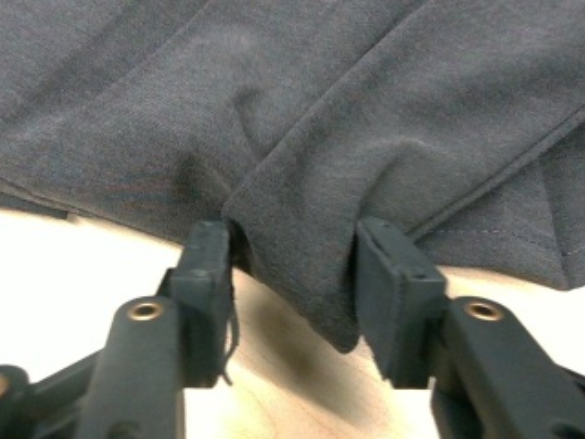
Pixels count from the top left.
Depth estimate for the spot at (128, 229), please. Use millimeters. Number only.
144
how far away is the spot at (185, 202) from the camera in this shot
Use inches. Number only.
4.9
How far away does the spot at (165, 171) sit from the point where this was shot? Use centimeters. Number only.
11.4
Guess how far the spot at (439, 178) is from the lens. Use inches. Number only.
4.4
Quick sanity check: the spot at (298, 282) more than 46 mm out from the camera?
Yes.
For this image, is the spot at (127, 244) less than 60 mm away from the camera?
No.
